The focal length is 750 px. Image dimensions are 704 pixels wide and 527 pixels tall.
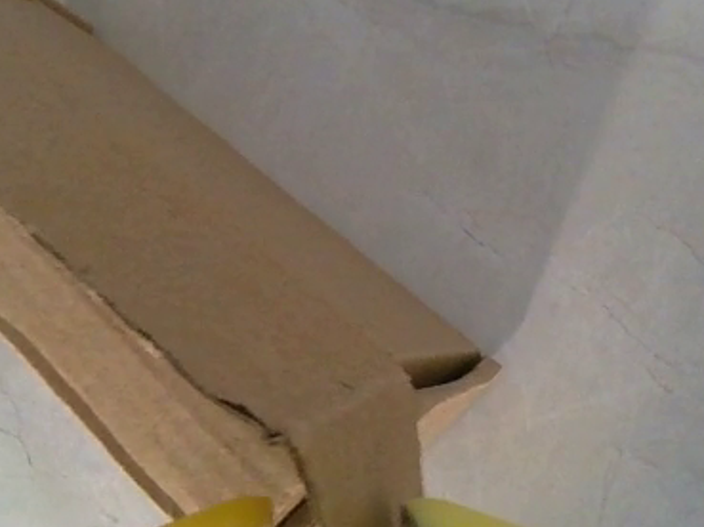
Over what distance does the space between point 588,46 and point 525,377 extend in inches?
4.42

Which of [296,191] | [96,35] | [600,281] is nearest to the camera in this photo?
[600,281]

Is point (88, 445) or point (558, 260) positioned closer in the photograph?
point (558, 260)

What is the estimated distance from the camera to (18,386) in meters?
0.28

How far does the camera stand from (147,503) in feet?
0.85

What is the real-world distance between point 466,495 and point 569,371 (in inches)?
2.01

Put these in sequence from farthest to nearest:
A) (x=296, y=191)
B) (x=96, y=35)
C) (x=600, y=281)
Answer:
(x=96, y=35), (x=296, y=191), (x=600, y=281)

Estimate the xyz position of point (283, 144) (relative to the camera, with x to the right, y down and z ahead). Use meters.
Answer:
(-0.025, -0.043, 0.271)

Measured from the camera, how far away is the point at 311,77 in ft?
0.90

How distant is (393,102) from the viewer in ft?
0.87

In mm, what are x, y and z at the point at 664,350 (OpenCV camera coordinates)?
(96, 27, 234)

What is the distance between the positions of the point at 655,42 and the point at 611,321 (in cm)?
9.3

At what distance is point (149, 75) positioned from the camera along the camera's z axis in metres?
0.29

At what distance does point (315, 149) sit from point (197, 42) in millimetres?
66

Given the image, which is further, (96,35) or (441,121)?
(96,35)

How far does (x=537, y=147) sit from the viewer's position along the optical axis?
252 mm

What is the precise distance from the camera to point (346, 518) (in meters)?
0.09

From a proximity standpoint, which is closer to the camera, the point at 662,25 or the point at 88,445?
the point at 662,25

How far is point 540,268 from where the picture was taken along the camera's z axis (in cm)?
24.5

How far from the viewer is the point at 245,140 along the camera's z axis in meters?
0.28

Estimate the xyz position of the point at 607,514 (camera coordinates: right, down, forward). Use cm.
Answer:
(7.7, 7.6, 23.0)

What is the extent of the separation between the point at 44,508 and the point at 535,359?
182 mm

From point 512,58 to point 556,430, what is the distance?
4.91 inches
